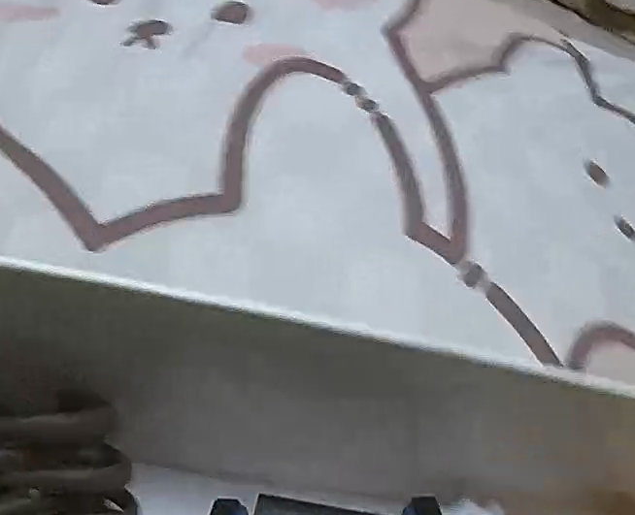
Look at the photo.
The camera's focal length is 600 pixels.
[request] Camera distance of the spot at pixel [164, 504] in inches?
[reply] 7.2 inches
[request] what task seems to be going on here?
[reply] unclear from this one photo
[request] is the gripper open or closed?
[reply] can't tell, since only some dark parts show at the bottom edge and it's not clear they're the gripper's fingers.
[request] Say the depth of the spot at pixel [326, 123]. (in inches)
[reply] 12.5 inches
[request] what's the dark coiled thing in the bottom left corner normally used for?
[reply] i can't tell for sure what it is, but it looks like a coiled cable, which would normally carry power or data.
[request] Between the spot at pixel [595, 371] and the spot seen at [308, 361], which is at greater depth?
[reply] The spot at pixel [595, 371]
